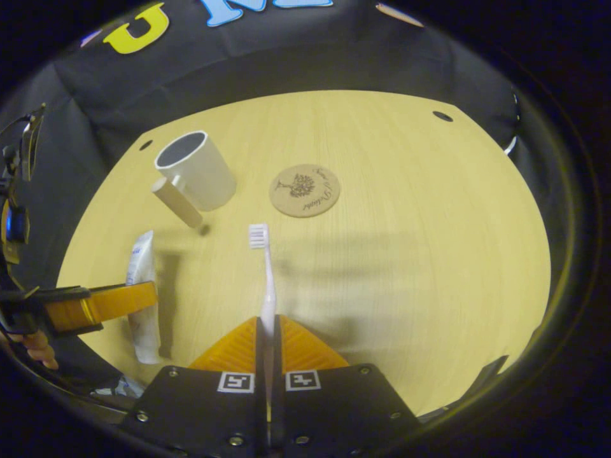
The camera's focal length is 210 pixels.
The spot at (x=300, y=322) is at a depth of 15 cm.
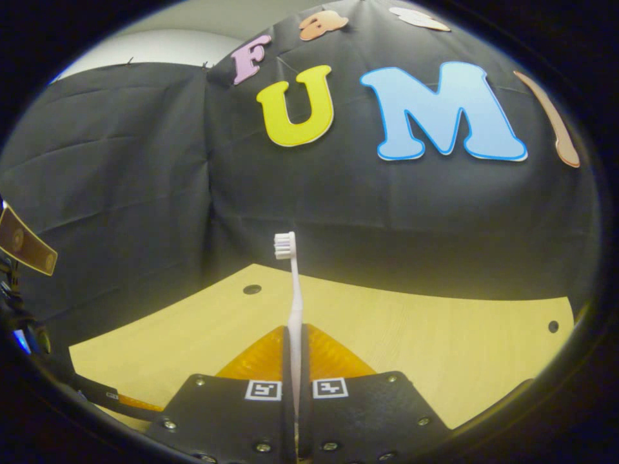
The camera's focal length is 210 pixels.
The spot at (x=418, y=328) is at a depth of 31 cm.
